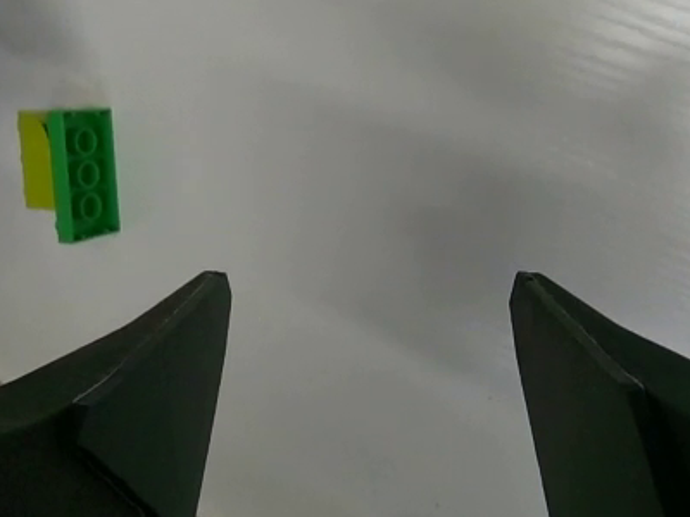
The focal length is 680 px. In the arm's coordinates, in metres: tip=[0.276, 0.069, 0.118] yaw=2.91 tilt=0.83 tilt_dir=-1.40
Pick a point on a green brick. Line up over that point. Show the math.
Green brick: pixel (83, 161)
Spot straight below the gripper: (500, 208)
Gap right in the picture ≈ -0.199 m
Gap up in the picture ≈ 0.015 m
Picture right, in the arm's axes = (cos(yaw), sin(yaw)) = (cos(2.91), sin(2.91)) = (-0.973, 0.230)
Picture up, in the arm's axes = (-sin(yaw), cos(yaw)) = (-0.230, -0.973)
Move = gap right × picture right + gap up × picture up = -0.199 × (-0.973, 0.230) + 0.015 × (-0.230, -0.973) = (0.190, -0.060) m
Goal = tip + move = (0.276, 0.069) + (0.190, -0.060) = (0.466, 0.009) m
Length of the move = √(0.190² + (-0.060)²) = 0.199 m
Lined up before moving (within 0.02 m)? 0.199 ≥ 0.02, so no
